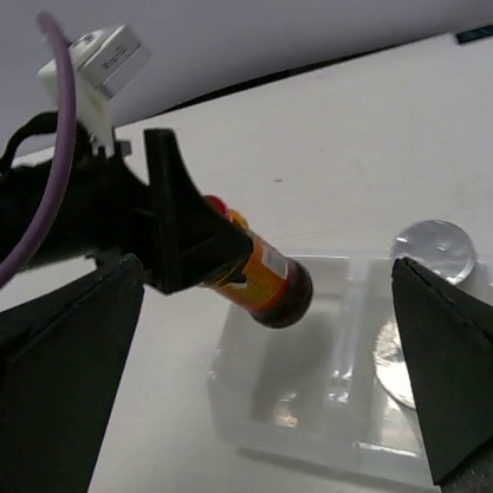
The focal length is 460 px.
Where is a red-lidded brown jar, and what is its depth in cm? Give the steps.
Position in the image: (266, 283)
Edge pixels: (223, 295), (265, 242)
Size in pixels = sqrt((265 - 223)^2 + (295 - 242)^2) = 68 px
Real size ≈ 5.3 cm
Distance from the camera = focal length * real size / size in pixels = 460 * 5.3 / 68 = 35.9 cm
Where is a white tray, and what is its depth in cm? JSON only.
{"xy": [294, 393], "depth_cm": 45.5}
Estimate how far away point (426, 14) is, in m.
0.689
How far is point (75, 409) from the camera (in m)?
0.103
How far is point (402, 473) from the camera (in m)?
0.358
